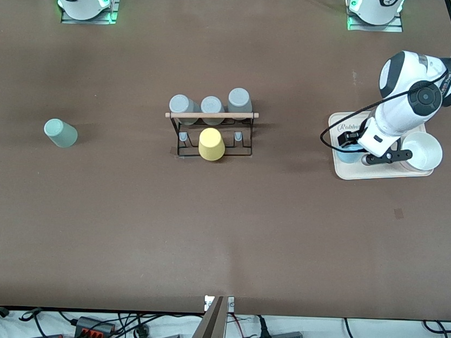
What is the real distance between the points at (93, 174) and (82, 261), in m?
0.256
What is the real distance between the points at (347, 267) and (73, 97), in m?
1.006
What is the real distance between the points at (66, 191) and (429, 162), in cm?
110.8
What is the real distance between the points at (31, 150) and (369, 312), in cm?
110.6
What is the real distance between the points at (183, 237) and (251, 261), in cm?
20.8
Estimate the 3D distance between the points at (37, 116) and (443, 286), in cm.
132.5
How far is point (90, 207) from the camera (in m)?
1.053
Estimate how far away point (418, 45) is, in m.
1.233
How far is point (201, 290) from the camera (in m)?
0.980
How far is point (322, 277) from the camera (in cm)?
99.0
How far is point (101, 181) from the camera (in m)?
1.080
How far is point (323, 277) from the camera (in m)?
0.990
